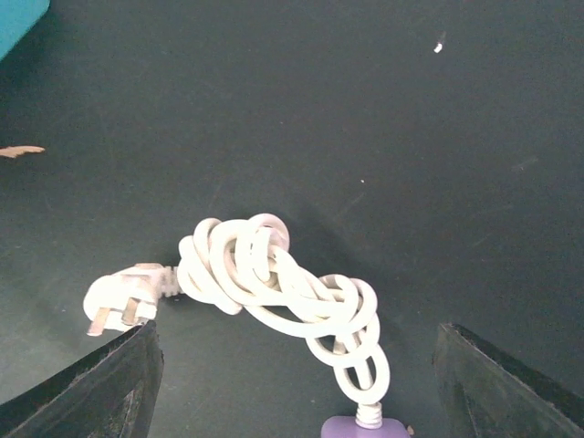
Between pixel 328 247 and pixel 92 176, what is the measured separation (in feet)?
0.538

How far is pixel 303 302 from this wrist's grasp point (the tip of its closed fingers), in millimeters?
90

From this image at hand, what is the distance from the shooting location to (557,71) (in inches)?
9.57

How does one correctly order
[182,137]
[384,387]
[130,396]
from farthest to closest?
[182,137] → [384,387] → [130,396]

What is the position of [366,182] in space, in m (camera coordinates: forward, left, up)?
(0.232, -0.051, 0.024)

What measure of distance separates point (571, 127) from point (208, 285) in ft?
0.835

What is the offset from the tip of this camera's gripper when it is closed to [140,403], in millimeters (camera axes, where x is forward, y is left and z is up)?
(-12, 38, -10)

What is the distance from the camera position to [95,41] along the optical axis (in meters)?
0.256

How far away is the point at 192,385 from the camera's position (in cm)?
21.3

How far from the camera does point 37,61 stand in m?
0.254

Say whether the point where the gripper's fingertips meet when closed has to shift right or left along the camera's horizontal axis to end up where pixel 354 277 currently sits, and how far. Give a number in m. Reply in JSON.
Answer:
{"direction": "right", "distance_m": 0.038}

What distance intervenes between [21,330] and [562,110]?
1.247ft

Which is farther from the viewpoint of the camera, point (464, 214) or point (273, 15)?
point (273, 15)

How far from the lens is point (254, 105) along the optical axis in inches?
9.60

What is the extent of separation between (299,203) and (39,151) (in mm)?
182

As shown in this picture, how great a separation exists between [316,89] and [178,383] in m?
0.209

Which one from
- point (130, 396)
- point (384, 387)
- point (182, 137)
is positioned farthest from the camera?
point (182, 137)

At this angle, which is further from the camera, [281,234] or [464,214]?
[464,214]

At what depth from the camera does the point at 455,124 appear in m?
0.238

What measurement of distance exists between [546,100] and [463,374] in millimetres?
240

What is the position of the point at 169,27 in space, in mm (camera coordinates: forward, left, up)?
(256, 86, 139)

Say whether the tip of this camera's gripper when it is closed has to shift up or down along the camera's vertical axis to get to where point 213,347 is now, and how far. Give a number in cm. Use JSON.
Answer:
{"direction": "down", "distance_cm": 4.4}

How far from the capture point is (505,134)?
23.6 centimetres

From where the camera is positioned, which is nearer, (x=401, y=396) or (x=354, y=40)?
(x=401, y=396)

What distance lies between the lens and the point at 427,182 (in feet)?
0.759

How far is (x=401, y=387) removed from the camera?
20.9cm

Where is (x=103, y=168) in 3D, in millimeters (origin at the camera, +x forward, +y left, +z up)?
(238, 124, 35)
